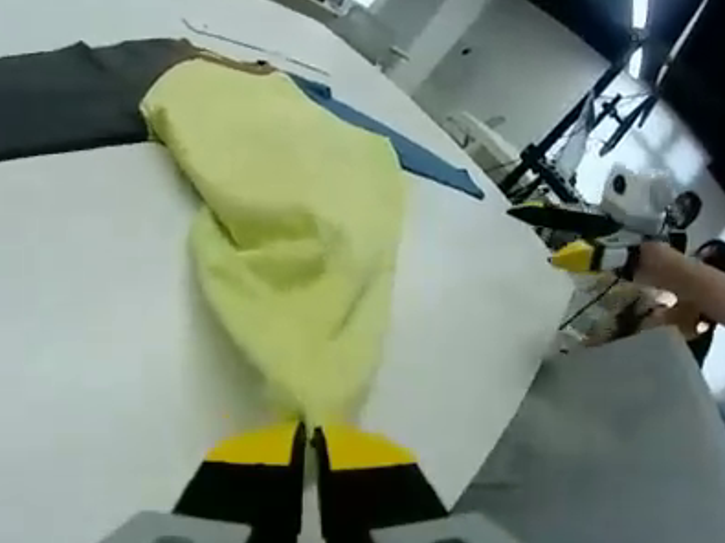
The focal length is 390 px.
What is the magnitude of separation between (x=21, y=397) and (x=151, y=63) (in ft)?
1.01

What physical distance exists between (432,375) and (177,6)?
624mm

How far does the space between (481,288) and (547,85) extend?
501.3 cm

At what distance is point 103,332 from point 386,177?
323mm

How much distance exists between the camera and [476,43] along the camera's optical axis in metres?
4.46

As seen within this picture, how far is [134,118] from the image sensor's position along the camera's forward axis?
8.55 inches

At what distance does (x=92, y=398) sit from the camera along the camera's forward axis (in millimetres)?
110

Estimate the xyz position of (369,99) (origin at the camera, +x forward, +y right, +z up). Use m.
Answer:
(0.666, 0.021, 0.316)

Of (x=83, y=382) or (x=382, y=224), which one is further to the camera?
(x=382, y=224)

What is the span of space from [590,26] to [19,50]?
5.38 metres

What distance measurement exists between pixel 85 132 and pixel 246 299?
0.15 m

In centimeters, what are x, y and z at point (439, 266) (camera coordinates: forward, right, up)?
(36.9, 7.5, 0.4)

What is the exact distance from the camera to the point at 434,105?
16.159 feet

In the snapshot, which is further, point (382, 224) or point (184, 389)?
point (382, 224)

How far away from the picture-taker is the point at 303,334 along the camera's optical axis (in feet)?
0.59

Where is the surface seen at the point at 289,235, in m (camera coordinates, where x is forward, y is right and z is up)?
(0.223, -0.043, 0.021)

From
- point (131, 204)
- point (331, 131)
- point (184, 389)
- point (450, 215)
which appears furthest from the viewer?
point (450, 215)

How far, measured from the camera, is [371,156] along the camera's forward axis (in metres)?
0.41

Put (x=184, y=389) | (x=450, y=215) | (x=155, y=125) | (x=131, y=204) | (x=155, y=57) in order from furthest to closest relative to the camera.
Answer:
1. (x=450, y=215)
2. (x=155, y=57)
3. (x=155, y=125)
4. (x=131, y=204)
5. (x=184, y=389)

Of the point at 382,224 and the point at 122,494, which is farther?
the point at 382,224

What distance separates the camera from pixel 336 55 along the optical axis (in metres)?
0.81

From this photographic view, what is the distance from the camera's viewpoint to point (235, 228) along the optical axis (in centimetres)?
20.7

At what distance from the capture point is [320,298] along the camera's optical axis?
203 mm
